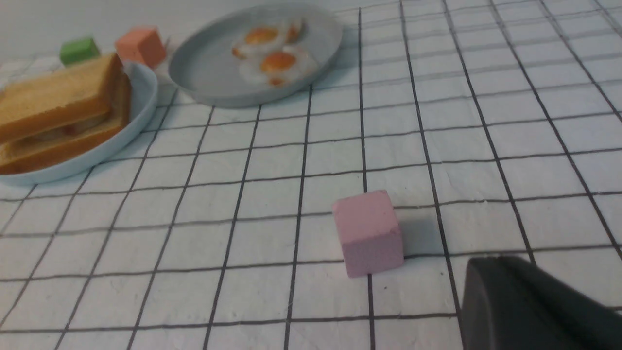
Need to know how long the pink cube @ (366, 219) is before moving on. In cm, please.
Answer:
The longest measurement of the pink cube @ (366, 219) is around 4.8 cm.
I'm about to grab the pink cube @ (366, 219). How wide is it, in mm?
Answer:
The breadth of the pink cube @ (366, 219) is about 34 mm.
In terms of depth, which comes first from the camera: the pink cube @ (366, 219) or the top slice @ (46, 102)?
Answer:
When the pink cube @ (366, 219) and the top slice @ (46, 102) are compared by distance to the camera, the closer is the pink cube.
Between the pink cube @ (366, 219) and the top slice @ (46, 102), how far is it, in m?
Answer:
Between the top slice @ (46, 102) and the pink cube @ (366, 219), the distance is 0.313 m.
